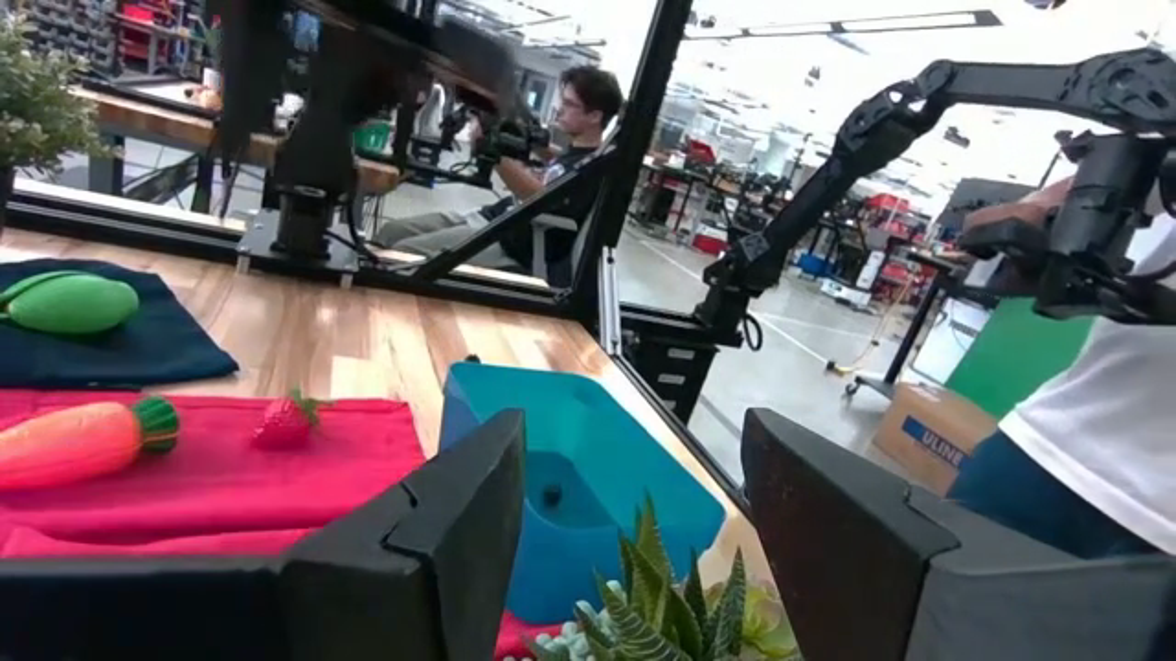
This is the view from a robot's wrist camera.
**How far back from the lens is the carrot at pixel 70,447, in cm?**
Looks like 30.0 cm.

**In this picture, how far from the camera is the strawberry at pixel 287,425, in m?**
The camera is 0.388 m from the strawberry at pixel 287,425.

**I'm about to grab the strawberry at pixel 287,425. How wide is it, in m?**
0.032 m

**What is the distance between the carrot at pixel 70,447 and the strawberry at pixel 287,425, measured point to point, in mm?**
Roughly 110 mm in a straight line.

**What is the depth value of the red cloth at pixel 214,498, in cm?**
Its depth is about 32.2 cm.

